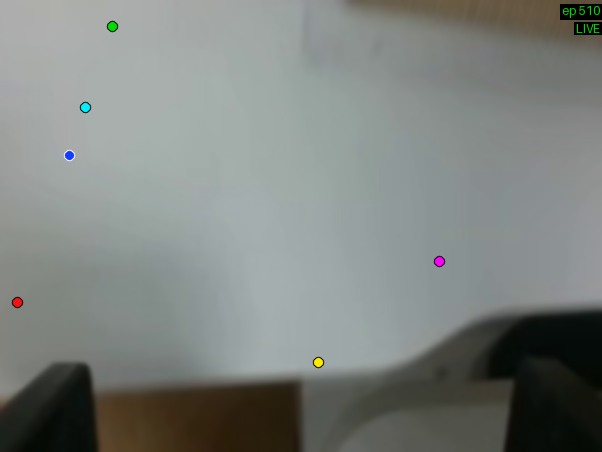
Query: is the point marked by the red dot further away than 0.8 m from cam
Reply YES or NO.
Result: NO
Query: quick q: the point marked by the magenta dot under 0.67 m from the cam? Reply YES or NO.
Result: YES
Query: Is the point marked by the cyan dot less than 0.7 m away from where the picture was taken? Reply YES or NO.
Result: YES
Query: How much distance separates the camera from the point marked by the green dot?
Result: 0.35 m
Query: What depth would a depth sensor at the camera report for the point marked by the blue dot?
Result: 0.36 m
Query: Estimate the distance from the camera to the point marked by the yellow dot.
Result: 0.39 m
